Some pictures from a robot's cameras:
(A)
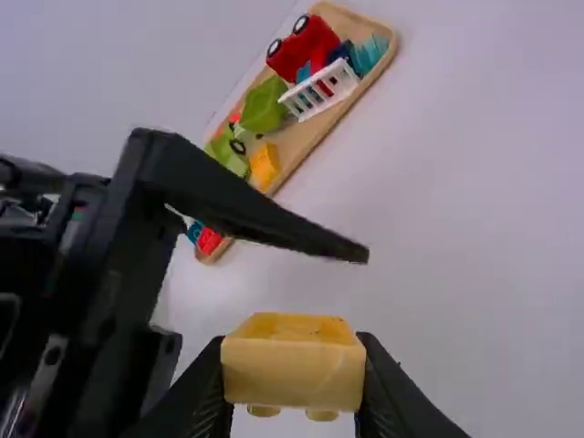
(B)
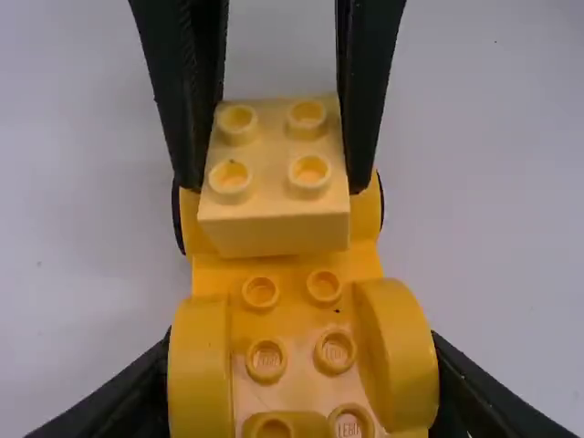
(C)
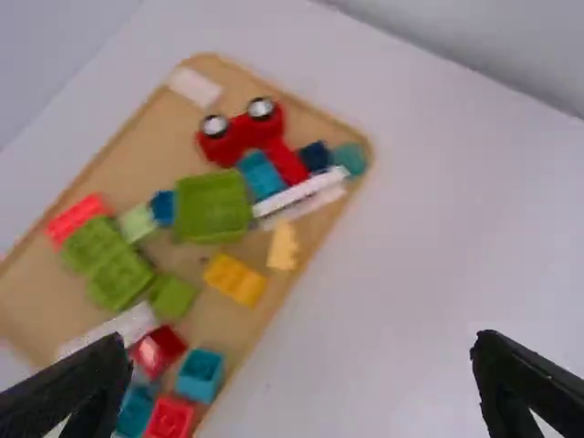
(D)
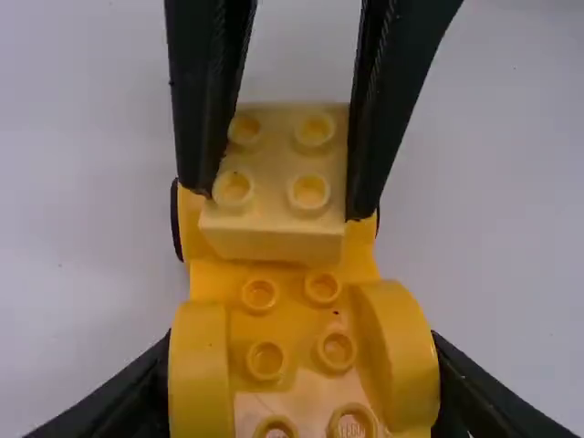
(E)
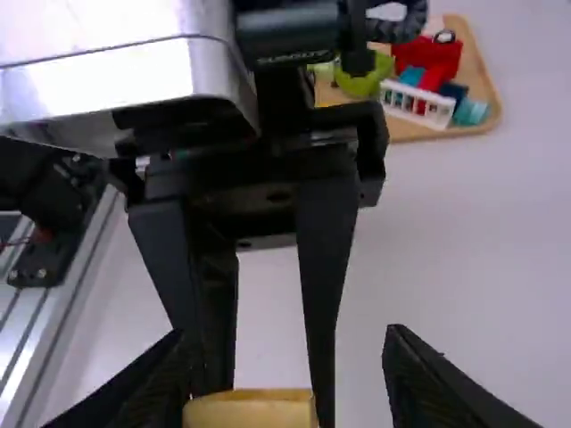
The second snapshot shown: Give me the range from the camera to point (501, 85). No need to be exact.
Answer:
Approximately 180mm
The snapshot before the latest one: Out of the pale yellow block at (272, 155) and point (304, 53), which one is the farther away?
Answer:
Point (304, 53)
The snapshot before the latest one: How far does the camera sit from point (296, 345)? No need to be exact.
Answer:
Approximately 81mm
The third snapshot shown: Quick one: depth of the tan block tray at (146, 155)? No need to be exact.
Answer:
Approximately 410mm
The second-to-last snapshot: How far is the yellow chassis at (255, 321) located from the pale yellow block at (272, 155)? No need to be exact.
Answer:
Approximately 39mm
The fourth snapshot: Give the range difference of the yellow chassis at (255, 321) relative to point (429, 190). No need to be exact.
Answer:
Approximately -62mm
